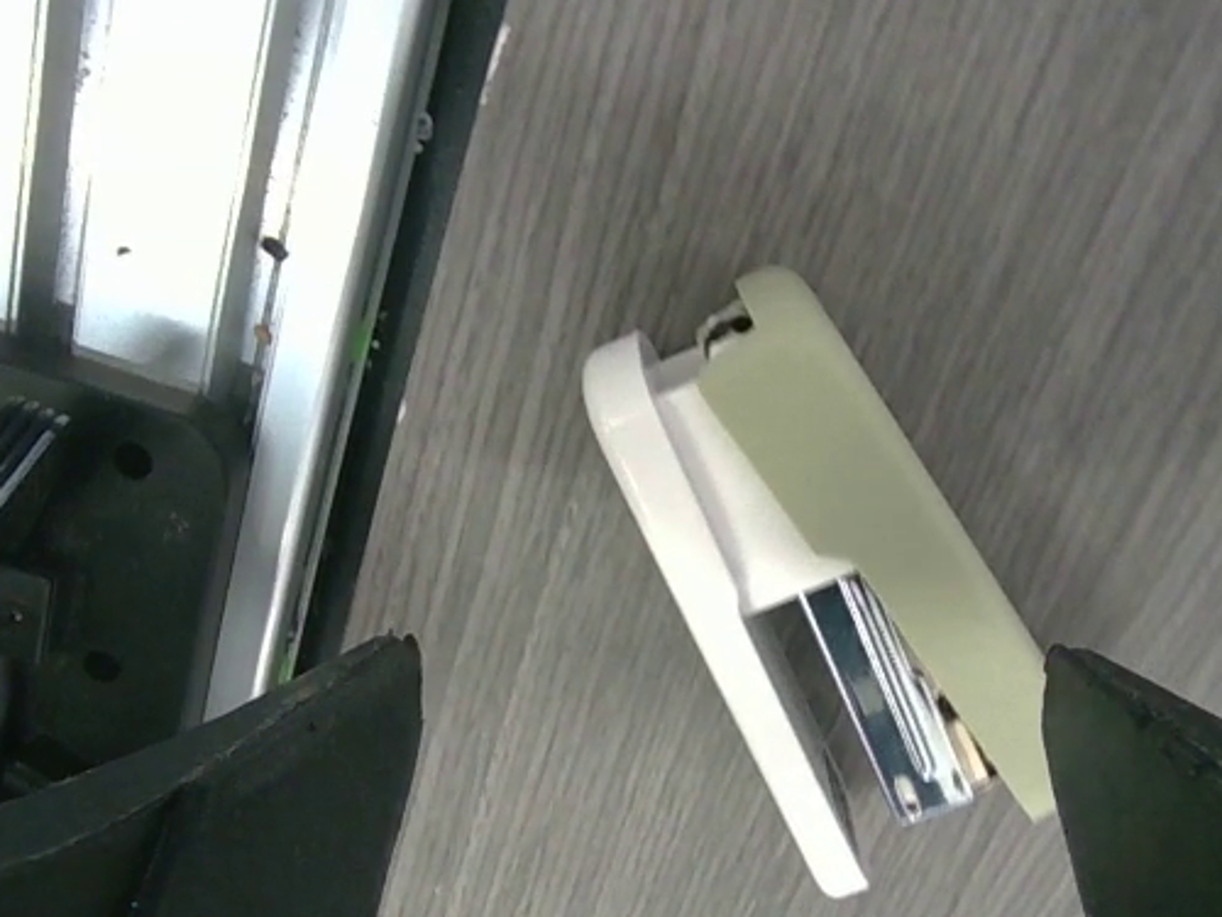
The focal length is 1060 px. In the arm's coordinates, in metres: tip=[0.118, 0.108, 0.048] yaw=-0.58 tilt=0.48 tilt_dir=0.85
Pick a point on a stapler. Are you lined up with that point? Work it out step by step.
Stapler: at (793, 512)
Going straight down, the gripper lands at: (722, 629)
Gap right in the picture ≈ 0.010 m
Gap up in the picture ≈ 0.019 m
Picture right, in the arm's axes = (cos(yaw), sin(yaw)) = (cos(-0.58), sin(-0.58)) = (0.836, -0.548)
Picture up, in the arm's axes = (-sin(yaw), cos(yaw)) = (0.548, 0.836)
Move = gap right × picture right + gap up × picture up = 0.010 × (0.836, -0.548) + 0.019 × (0.548, 0.836) = (0.019, 0.010) m
Target = tip + move = (0.118, 0.108) + (0.019, 0.010) = (0.137, 0.118) m
Length of the move = √(0.019² + 0.010²) = 0.021 m
Lined up (within 0.02 m)? 0.021 ≥ 0.02, so no
